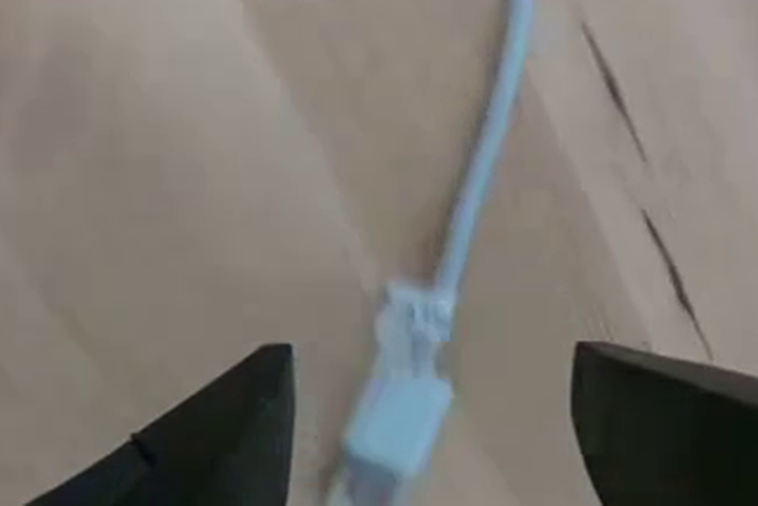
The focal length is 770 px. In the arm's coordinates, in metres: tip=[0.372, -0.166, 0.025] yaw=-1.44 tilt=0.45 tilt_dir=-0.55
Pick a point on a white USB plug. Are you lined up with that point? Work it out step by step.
White USB plug: at (384, 431)
Where the gripper would land: (378, 345)
Offset right in the picture ≈ 0.001 m
Offset up in the picture ≈ -0.014 m
Picture right, in the arm's axes = (cos(yaw), sin(yaw)) = (cos(-1.44), sin(-1.44)) = (0.130, -0.991)
Picture up, in the arm's axes = (-sin(yaw), cos(yaw)) = (0.991, 0.130)
Move = offset right × picture right + offset up × picture up = 0.001 × (0.130, -0.991) + (-0.014) × (0.991, 0.130) = (-0.014, -0.003) m
Target = tip + move = (0.372, -0.166) + (-0.014, -0.003) = (0.358, -0.169) m
Length of the move = √((-0.014)² + (-0.003)²) = 0.014 m
Lined up (within 0.02 m)? 0.014 < 0.02, so yes
